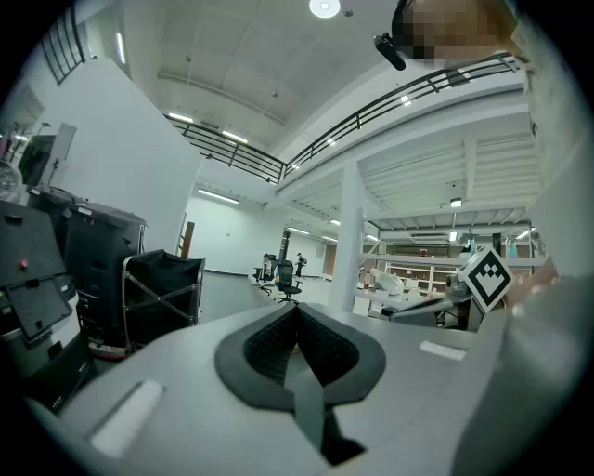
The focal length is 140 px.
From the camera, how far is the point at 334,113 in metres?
3.03

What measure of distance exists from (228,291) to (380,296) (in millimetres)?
2770

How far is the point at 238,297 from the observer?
2546mm

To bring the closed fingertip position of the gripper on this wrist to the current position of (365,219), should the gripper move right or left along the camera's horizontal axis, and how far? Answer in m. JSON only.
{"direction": "right", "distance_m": 0.785}

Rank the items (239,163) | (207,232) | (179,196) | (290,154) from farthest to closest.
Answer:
(290,154) → (207,232) → (239,163) → (179,196)

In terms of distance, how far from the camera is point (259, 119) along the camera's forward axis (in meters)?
4.33

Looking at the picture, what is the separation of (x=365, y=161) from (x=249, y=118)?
5126mm

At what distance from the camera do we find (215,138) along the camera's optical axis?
2.89 m

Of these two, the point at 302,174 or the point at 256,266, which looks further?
the point at 256,266

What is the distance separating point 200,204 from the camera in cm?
368.0

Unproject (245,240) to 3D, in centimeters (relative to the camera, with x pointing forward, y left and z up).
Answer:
(440.7, 165.5, -15.2)

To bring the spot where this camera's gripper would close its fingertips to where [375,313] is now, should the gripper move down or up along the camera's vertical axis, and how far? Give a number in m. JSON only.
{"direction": "down", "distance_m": 0.965}

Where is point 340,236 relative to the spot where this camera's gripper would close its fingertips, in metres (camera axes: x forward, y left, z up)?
(1.539, -0.520, 0.042)

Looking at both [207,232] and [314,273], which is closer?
[207,232]

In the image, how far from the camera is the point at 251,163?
354.2 cm

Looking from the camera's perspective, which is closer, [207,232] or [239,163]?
[239,163]

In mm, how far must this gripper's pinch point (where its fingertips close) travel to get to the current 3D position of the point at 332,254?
5709

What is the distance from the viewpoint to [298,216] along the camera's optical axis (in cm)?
512.0

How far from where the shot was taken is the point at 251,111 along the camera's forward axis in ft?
12.91

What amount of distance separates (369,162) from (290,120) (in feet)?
13.83

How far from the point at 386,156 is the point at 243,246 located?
4.30m

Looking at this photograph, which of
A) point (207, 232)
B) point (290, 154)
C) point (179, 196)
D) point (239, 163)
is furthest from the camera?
point (290, 154)

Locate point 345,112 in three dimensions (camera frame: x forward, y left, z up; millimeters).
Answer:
(2887, -1300, 3237)

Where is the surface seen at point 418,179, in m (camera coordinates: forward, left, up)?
(1.854, -2.073, 0.951)

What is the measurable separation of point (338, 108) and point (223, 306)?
5.06 m

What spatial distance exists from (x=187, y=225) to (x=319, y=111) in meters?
4.34

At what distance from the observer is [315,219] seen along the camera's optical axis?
5.06 metres
